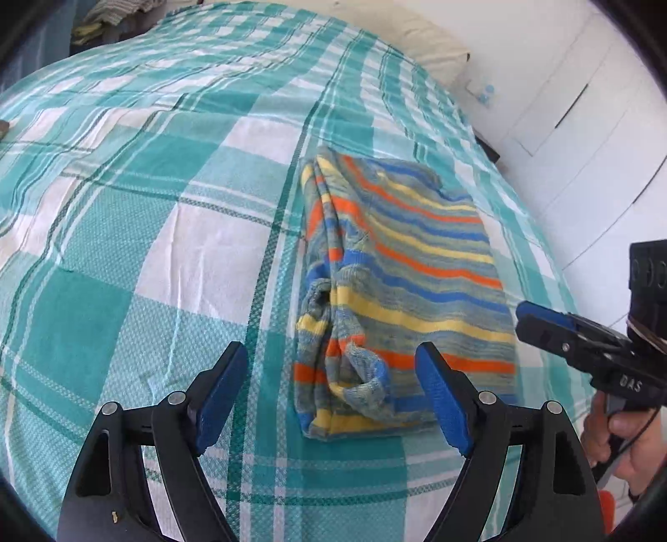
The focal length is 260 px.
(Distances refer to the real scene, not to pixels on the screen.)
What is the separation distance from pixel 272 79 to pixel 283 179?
14.36 inches

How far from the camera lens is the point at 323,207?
184mm

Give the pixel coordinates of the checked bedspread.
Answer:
(138,259)

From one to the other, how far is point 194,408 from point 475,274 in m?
0.229

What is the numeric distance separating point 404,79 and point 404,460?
1.284 metres

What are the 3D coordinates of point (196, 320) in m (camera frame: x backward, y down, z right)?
(-0.126, 0.025, -0.073)

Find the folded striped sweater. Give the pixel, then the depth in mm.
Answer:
(400, 288), 173 mm

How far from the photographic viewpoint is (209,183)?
0.177m

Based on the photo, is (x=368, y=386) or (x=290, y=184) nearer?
(x=368, y=386)

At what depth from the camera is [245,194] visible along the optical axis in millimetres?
185

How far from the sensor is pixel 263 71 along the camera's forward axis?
0.418m

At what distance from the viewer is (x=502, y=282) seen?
0.858ft

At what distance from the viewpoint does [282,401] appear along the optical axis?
0.119m

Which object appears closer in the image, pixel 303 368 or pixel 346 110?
pixel 303 368

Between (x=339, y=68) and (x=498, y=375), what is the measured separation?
39.92 inches

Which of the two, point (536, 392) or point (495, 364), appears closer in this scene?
point (495, 364)

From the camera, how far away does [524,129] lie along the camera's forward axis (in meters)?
1.183

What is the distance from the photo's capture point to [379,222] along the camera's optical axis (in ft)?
0.670

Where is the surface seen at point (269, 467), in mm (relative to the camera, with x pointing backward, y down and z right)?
(-96, 92, -29)
